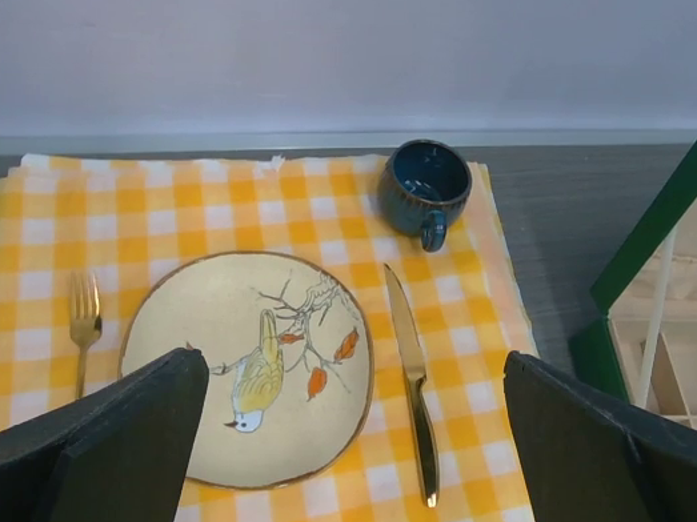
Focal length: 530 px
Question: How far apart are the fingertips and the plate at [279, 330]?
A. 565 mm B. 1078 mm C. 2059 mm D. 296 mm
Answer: D. 296 mm

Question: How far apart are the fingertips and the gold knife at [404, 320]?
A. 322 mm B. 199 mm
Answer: A. 322 mm

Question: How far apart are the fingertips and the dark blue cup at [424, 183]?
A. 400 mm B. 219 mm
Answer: A. 400 mm

